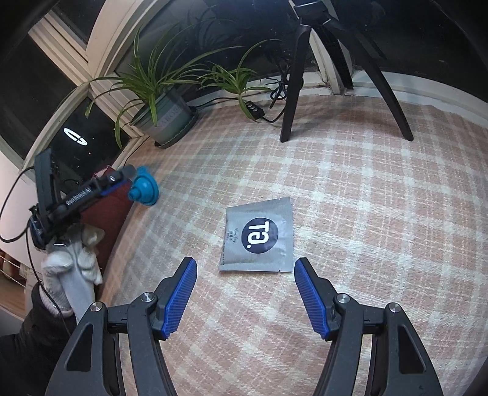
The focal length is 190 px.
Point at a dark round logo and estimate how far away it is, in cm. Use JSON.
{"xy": [258, 236], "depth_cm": 18.4}
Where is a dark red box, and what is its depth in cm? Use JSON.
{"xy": [107, 210], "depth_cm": 33.1}
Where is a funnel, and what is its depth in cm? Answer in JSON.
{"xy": [143, 190], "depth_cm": 29.4}
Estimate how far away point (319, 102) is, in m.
0.249
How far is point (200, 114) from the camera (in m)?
0.440
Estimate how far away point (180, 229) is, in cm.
25.3
